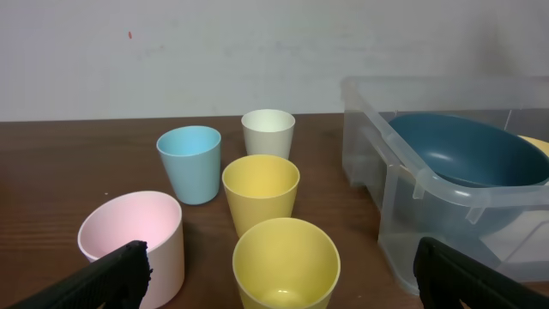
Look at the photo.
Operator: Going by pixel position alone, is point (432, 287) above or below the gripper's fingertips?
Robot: below
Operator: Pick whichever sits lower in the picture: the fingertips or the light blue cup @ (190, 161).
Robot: the fingertips
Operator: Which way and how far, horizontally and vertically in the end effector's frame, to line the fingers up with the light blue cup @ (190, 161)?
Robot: left: 9.6 centimeters, then down: 7.2 centimeters
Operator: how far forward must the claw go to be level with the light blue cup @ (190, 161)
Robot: 20.5 centimeters
